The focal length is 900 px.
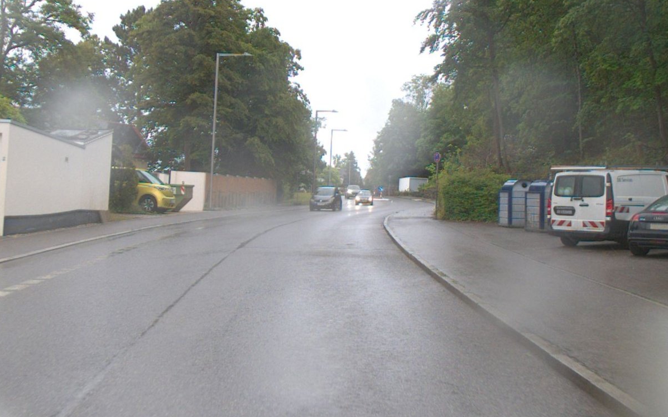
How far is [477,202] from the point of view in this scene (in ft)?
125

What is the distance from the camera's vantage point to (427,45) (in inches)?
1771

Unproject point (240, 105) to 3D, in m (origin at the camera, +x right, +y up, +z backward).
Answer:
(-6.36, 6.70, -60.75)

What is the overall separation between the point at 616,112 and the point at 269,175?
3771 centimetres

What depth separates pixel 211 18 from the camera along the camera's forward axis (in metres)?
61.8

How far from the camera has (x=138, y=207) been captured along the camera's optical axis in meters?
37.1

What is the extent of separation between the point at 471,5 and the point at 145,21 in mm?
35737

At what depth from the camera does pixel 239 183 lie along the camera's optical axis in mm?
56360

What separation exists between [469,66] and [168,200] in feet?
51.6

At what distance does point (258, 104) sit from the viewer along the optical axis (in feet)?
230

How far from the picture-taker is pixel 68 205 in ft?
82.4

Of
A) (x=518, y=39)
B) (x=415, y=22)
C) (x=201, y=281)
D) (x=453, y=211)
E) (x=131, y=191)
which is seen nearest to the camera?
(x=201, y=281)

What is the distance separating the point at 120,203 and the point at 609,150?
21.7m

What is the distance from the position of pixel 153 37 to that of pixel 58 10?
16118 mm

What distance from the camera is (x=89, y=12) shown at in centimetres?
4685

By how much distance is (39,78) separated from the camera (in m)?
47.7

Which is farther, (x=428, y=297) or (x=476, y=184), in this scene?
(x=476, y=184)

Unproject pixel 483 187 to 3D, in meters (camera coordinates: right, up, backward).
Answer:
(6.32, 0.86, -38.41)

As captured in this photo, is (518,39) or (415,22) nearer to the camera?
(415,22)

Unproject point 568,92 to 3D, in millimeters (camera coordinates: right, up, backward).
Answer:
(11888, 5616, -46171)

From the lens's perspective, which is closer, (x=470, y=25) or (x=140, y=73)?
(x=470, y=25)

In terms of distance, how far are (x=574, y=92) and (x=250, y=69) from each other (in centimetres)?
2790

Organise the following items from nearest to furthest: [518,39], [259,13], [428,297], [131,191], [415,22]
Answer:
[428,297] < [131,191] < [415,22] < [518,39] < [259,13]
